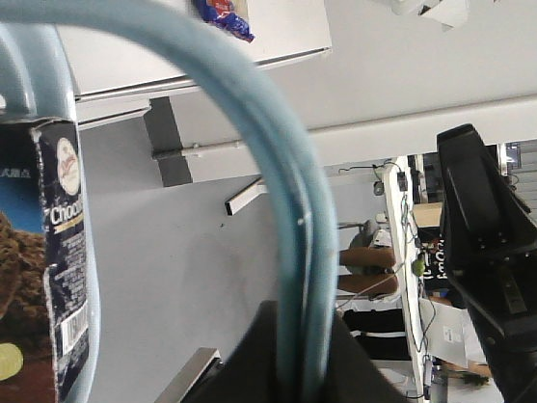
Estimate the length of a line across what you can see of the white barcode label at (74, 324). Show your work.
Real size ≈ 2.1 cm
Endpoints: (61, 343), (87, 307)
Apparent size = √((87 − 61)² + (343 − 307)²) = 44 px
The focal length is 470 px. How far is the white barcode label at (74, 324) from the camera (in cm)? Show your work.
Distance = focal length × real size / apparent size = 470 × 2.1 / 44 = 22.4 cm
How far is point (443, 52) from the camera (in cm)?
121.1
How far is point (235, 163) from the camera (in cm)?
159.9
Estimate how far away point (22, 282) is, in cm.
19.7
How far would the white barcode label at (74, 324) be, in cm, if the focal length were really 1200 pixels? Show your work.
Distance = focal length × real size / apparent size = 1200 × 2.1 / 44 = 57.3 cm
